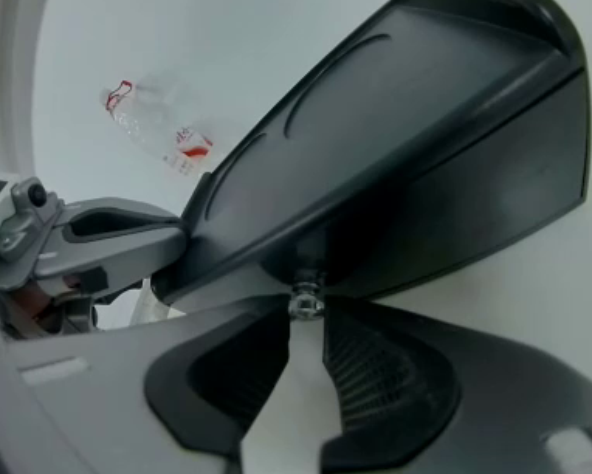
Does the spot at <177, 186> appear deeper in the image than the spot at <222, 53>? yep
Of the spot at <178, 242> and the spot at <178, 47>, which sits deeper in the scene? the spot at <178, 47>
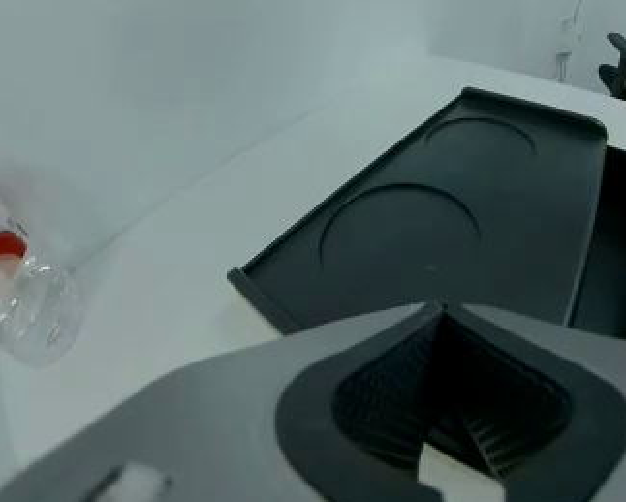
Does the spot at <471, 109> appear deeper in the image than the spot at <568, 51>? nope
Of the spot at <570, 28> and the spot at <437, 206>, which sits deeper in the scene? the spot at <570, 28>
